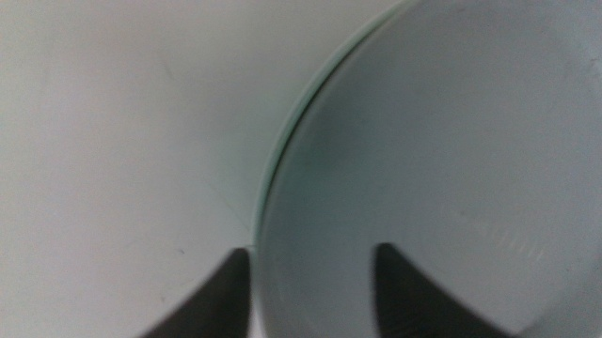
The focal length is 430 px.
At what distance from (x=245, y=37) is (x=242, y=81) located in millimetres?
16

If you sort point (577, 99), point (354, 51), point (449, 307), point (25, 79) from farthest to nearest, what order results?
point (577, 99)
point (354, 51)
point (25, 79)
point (449, 307)

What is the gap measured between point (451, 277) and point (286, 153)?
102 millimetres

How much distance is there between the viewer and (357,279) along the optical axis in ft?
0.62

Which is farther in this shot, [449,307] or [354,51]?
[354,51]

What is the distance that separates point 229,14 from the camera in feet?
0.49

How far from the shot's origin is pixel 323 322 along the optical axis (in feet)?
0.62

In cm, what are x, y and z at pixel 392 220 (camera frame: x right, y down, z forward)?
(3.9, 2.2, 18.3)

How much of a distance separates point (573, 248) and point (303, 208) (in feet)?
0.46

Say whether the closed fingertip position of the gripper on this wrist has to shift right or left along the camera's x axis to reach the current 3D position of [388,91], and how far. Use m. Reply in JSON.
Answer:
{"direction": "right", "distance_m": 0.031}

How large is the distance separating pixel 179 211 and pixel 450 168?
0.12 m

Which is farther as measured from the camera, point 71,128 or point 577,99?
point 577,99

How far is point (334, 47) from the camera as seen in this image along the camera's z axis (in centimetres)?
16.3

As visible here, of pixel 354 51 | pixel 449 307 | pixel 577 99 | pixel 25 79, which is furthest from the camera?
pixel 577 99

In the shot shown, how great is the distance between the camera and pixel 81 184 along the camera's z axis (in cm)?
14.8

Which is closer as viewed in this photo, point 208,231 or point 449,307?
point 449,307

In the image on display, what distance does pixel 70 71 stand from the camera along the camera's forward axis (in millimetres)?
140

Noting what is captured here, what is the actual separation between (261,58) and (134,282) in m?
0.10

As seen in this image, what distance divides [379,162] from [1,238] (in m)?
0.14

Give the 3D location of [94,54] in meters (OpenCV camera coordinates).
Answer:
(-0.068, -0.038, 0.140)

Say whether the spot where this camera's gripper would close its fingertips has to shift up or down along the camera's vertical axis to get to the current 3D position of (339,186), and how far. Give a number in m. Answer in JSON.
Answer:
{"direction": "up", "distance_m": 0.024}

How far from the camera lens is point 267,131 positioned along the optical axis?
0.535ft

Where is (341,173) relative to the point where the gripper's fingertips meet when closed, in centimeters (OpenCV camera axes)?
(1.2, -2.9, 5.1)

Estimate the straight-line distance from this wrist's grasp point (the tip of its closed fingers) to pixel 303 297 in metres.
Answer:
0.06

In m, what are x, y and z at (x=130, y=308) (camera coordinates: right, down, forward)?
(-0.065, 0.053, 0.163)

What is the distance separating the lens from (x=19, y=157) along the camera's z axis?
14.1cm

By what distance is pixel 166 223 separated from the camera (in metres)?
0.16
